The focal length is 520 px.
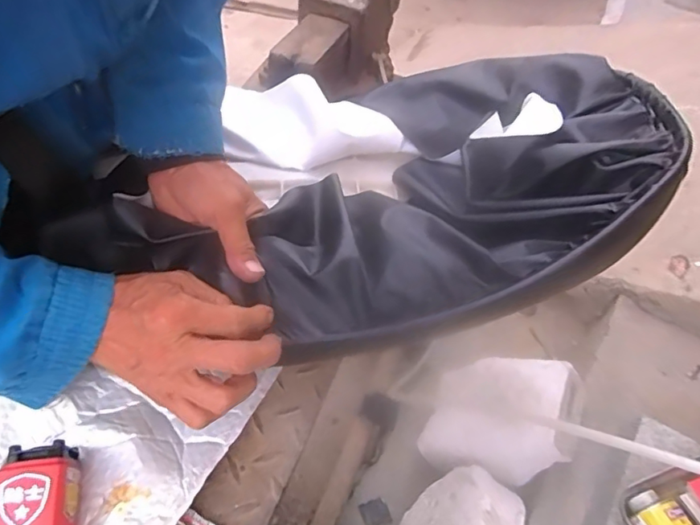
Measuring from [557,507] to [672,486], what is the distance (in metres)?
0.175

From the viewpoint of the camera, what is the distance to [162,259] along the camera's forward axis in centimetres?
40.7

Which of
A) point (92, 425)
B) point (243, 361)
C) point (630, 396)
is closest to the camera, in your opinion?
point (243, 361)

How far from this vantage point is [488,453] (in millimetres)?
909

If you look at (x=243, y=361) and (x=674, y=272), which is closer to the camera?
(x=243, y=361)

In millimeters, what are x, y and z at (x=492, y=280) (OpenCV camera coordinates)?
(112, 14, 428)

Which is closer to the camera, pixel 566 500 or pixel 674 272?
pixel 566 500

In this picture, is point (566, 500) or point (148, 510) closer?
point (148, 510)

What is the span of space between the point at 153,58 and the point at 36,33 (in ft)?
0.600

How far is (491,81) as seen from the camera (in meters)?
0.542

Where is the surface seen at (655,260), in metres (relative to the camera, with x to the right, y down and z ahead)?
(0.615, -0.005, 1.121)

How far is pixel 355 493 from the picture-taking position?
0.980 meters

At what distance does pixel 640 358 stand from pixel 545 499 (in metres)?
0.340

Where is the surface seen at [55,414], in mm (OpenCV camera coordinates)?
(-249, 128, 420)

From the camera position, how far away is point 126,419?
1.379 ft

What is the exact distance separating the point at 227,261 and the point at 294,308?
66 millimetres

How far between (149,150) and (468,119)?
314 mm

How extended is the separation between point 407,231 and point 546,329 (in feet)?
2.798

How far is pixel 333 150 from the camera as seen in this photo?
537mm

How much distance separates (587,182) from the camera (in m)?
0.451

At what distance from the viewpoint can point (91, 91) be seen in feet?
1.376

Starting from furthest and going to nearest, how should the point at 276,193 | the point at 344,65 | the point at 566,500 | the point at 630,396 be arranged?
1. the point at 630,396
2. the point at 566,500
3. the point at 344,65
4. the point at 276,193

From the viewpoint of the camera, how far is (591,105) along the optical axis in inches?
19.50
